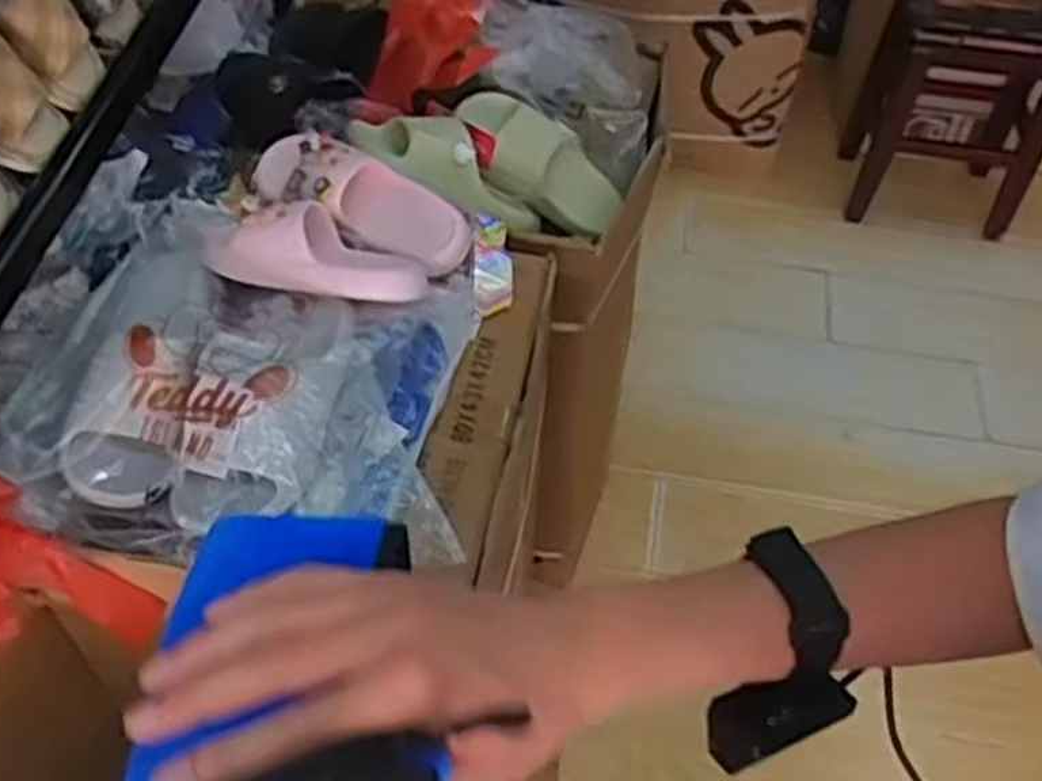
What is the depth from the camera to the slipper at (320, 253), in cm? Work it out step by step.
Edges: (204, 245), (428, 278)
Physical size across the view ≈ 21.1 cm
Size in the image = √((428 − 204)² + (278 − 245)²) = 226 px
Focal length ≈ 1040 px
Distance from the camera = focal length × physical size ÷ size in the image = 1040 × 21.1 ÷ 226 = 97.1 cm
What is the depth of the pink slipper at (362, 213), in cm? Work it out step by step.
Edges: (262, 153), (471, 251)
Physical size across the view ≈ 23.2 cm
Size in the image = √((471 − 262)² + (251 − 153)²) = 231 px
Distance from the camera = focal length × physical size ÷ size in the image = 1040 × 23.2 ÷ 231 = 104.5 cm
